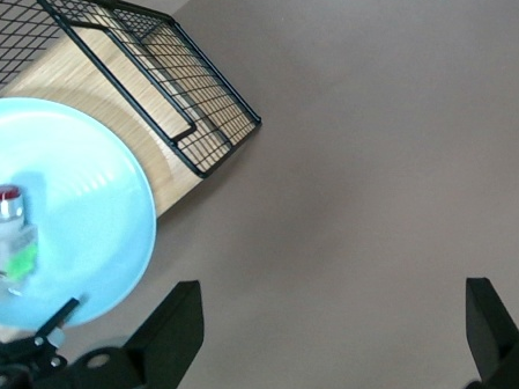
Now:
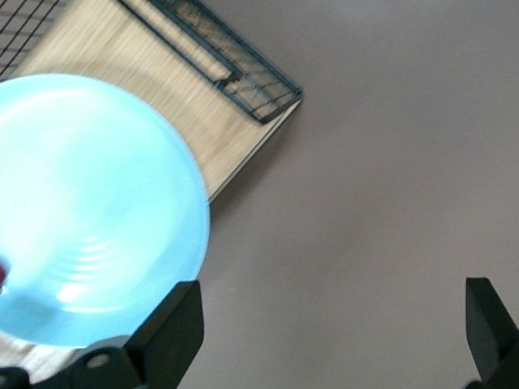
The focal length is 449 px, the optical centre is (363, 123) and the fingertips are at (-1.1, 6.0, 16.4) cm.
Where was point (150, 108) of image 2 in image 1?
[116, 136]
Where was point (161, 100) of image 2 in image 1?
[128, 129]
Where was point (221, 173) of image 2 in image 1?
[172, 197]
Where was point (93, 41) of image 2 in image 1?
[77, 71]
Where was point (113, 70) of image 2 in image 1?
[91, 98]
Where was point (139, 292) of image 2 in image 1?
[88, 288]
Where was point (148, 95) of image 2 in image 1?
[117, 124]
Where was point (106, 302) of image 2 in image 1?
[60, 291]
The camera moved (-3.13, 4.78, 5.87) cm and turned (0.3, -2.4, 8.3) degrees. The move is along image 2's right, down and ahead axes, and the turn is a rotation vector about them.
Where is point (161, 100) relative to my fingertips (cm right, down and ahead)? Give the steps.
Same point in image 1: (128, 129)
Lens distortion: small
With the camera's turn undone = (128, 129) rotated by (-0.3, 2.4, -8.3) degrees = (155, 163)
Shift in y = 163 - 100 = 63 px
Pixels from centre = 163 - 123 = 40 px
Depth = (focal length · move down - pixels from centre · move ahead) / shift = (449 · 4.78 - 40 · 5.87) / 63 = (2146.22 - 234.8) / 63 = 1911.42 / 63 = 30.3 cm
Right of the camera = (x - centre x) · depth / focal length = (161 - 363) · 30.3 / 449 = -13.6 cm
Down from the camera = (y - centre y) · depth / focal length = (100 - 123) · 30.3 / 449 = -1.6 cm
Offset = (right, down, depth) - fingertips = (-13.6, -1.6, 30.3) - (-1.1, 6.0, 16.4) = (-12.5, -7.6, 13.9) cm
If I closed now, would that point be between the fingertips? no
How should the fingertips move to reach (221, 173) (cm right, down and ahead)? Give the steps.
Same point in image 1: (172, 197)
Lens distortion: small
With the camera's turn undone = (172, 197) rotated by (-0.3, 2.4, -8.3) degrees = (206, 223)
Shift in y = 223 - 173 = 50 px
Pixels from centre = 223 - 123 = 100 px
Depth = (focal length · move down - pixels from centre · move ahead) / shift = (449 · 4.78 - 100 · 5.87) / 50 = (2146.22 - 587) / 50 = 1559.22 / 50 = 31.2 cm
Right of the camera = (x - centre x) · depth / focal length = (221 - 363) · 31.2 / 449 = -9.9 cm
Down from the camera = (y - centre y) · depth / focal length = (173 - 123) · 31.2 / 449 = 3.5 cm
Offset = (right, down, depth) - fingertips = (-9.9, 3.5, 31.2) - (-1.1, 6.0, 16.4) = (-8.8, -2.5, 14.8) cm
If I closed now, would that point be between the fingertips? no
